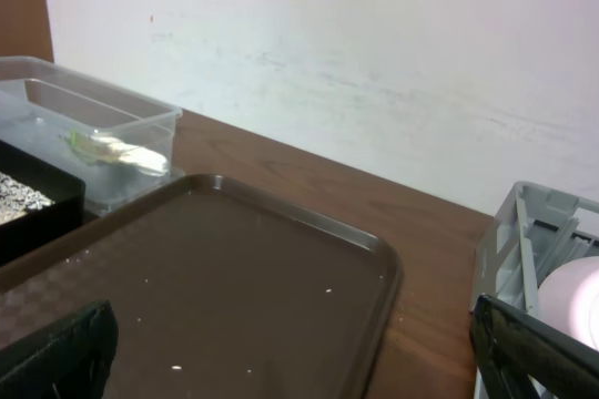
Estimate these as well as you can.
Q: My fingers vs the rack at (506,252): how far apart, left to right?
A) 203 millimeters to the left B) 203 millimeters to the right
A: B)
Q: Depth of the rack at (506,252) from the viewer?
A) 945 millimeters B) 333 millimeters C) 561 millimeters
A: B)
Q: Are my finger tips less than 160 millimeters off from the pinkish bowl at (595,299)?
A) Yes B) No
A: B)
